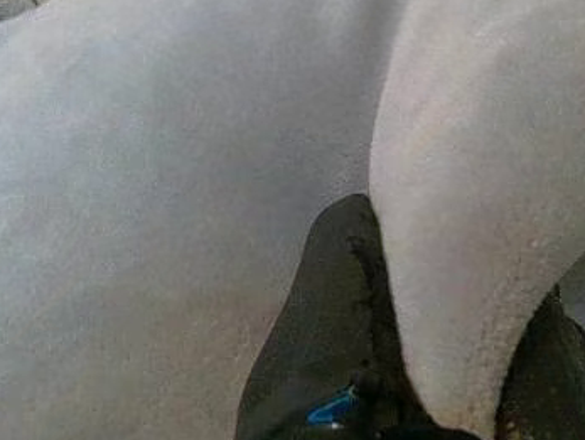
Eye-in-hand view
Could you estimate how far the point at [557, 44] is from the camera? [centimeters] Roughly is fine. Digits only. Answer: 7
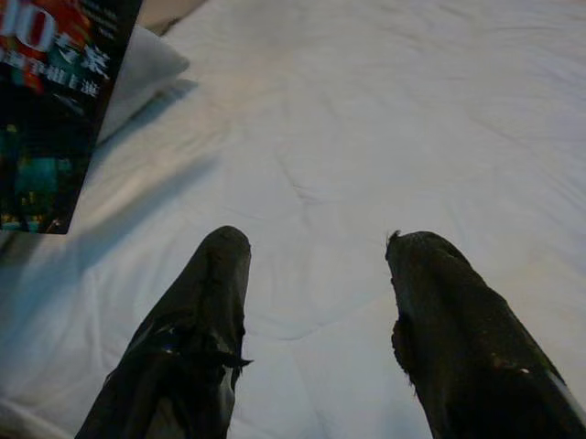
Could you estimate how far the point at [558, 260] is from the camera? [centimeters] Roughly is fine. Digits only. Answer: 26
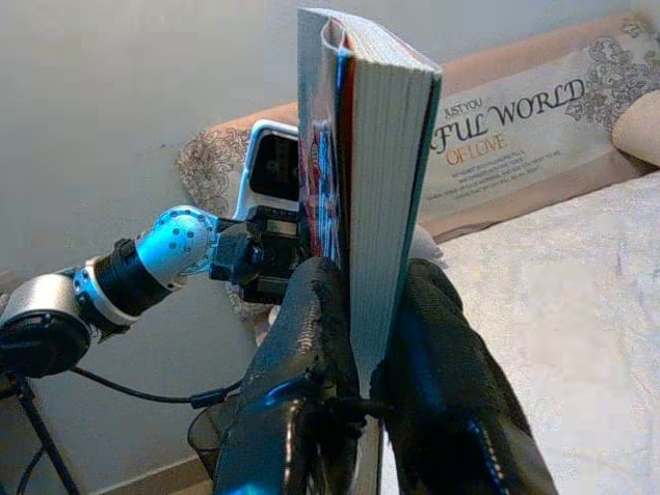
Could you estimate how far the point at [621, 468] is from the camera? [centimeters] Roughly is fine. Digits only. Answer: 37
